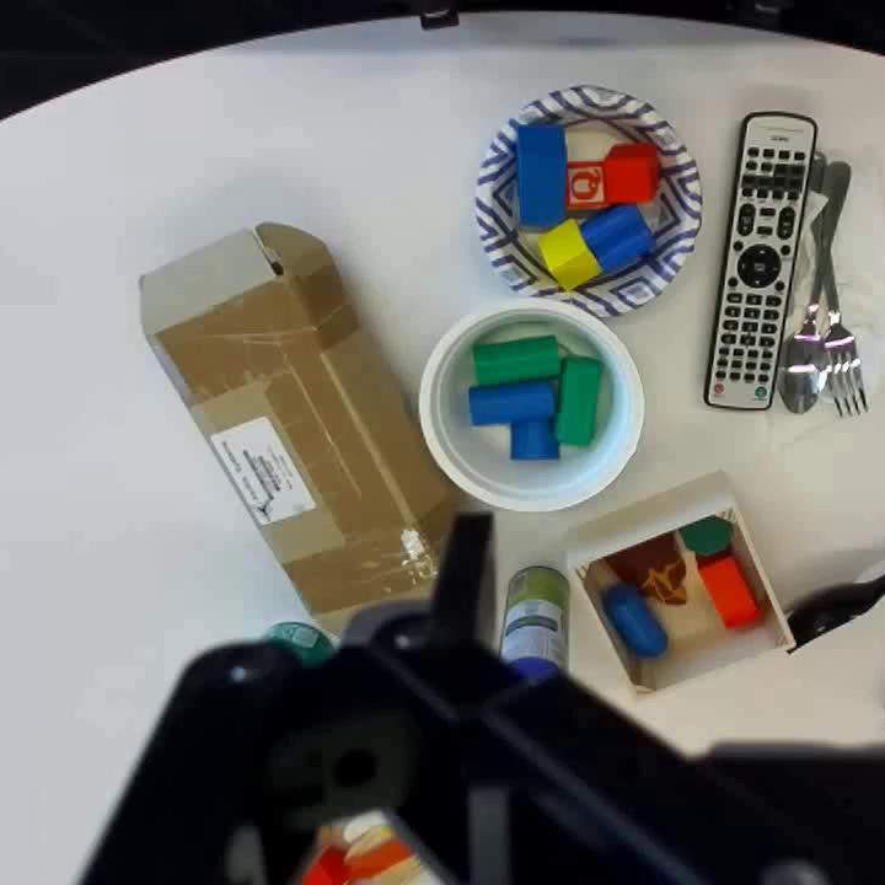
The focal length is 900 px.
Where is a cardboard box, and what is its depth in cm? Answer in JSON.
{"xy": [299, 417], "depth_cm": 61.5}
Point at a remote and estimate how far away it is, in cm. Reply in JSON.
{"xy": [761, 259], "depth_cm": 64.0}
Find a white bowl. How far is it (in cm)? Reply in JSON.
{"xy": [508, 476], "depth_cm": 66.7}
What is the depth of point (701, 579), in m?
0.720
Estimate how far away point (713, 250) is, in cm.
65.4
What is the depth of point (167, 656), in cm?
76.8
